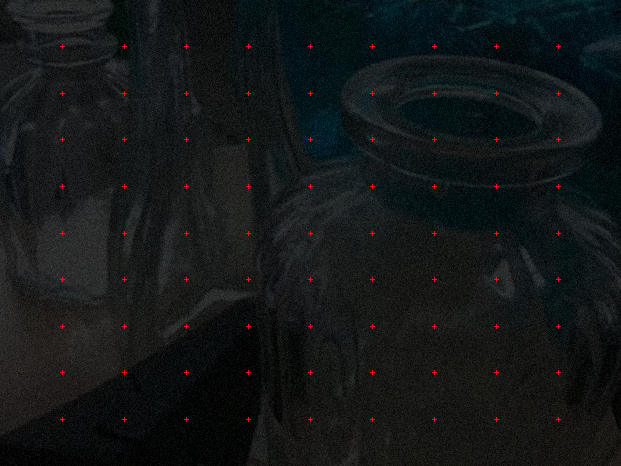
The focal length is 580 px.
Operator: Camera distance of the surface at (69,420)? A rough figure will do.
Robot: From the viewpoint of this photo, the surface at (69,420) is 7 cm away.
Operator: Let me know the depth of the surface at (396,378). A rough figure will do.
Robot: The camera's distance to the surface at (396,378) comes out to 8 cm.
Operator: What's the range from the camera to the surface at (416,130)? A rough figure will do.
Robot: From where the picture was taken, the surface at (416,130) is about 7 cm away.
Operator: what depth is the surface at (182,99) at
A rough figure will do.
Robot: The distance between the lens and the surface at (182,99) is 11 cm.
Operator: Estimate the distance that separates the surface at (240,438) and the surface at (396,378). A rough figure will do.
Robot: The real-world distance between the surface at (240,438) and the surface at (396,378) is approximately 3 cm.
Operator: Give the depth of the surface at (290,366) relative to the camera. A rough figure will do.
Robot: The distance between the lens and the surface at (290,366) is 9 cm.
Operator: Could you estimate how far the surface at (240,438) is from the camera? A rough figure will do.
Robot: The surface at (240,438) lies at roughly 9 cm from the camera.
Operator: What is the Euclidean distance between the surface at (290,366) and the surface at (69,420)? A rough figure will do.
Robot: The real-world distance between the surface at (290,366) and the surface at (69,420) is approximately 3 cm.
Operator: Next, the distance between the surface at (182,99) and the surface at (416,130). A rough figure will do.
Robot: The surface at (182,99) and the surface at (416,130) sit about 5 cm from each other.
